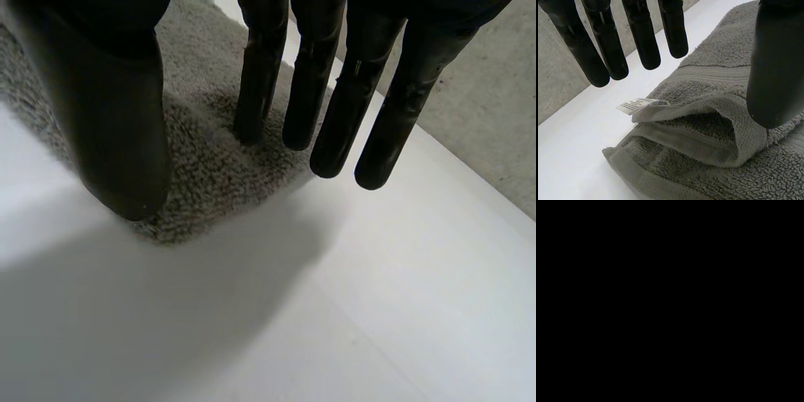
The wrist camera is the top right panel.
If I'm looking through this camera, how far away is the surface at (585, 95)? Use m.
0.572 meters
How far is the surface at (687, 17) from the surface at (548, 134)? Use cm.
54.0 centimeters
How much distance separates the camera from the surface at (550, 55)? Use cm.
56.6 centimeters
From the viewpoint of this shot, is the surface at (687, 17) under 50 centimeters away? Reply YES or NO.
NO
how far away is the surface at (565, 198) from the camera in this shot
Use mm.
265 millimeters
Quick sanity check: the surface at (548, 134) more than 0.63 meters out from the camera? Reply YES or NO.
NO
